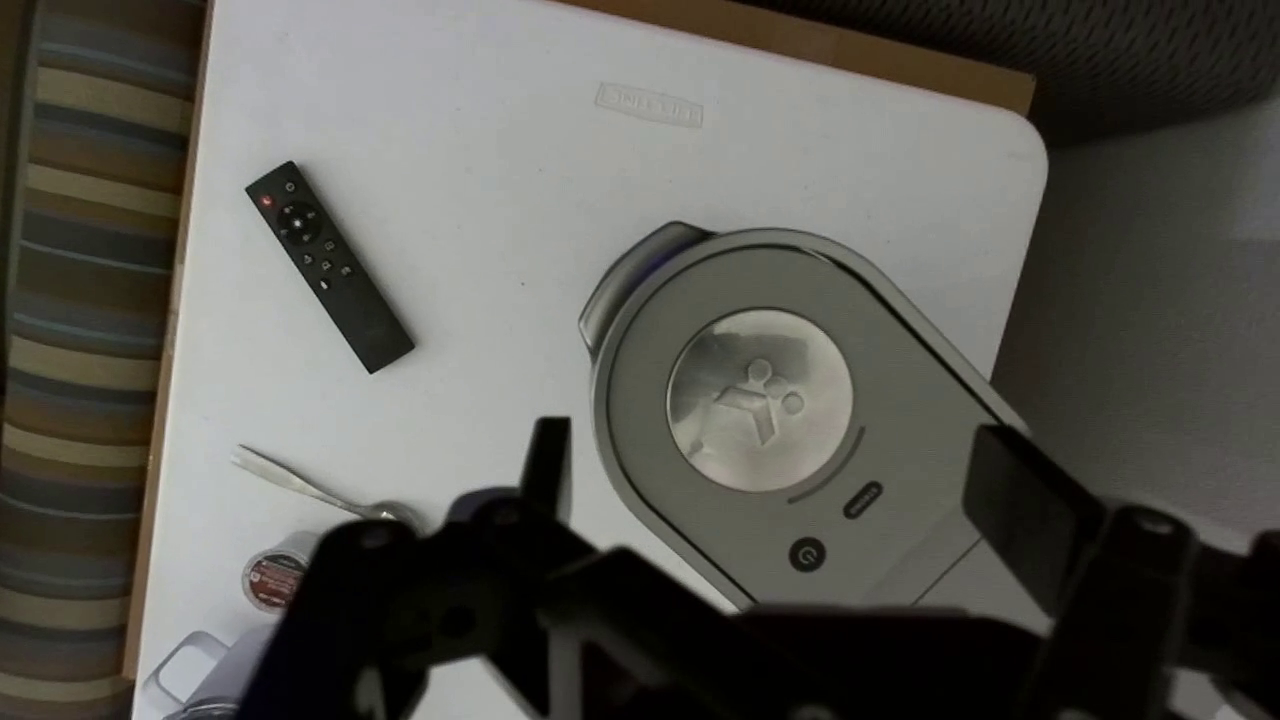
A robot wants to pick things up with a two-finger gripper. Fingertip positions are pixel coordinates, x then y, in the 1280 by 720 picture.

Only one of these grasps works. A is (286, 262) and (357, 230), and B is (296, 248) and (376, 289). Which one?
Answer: A

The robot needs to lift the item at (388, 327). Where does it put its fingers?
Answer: [[300, 290], [373, 248]]

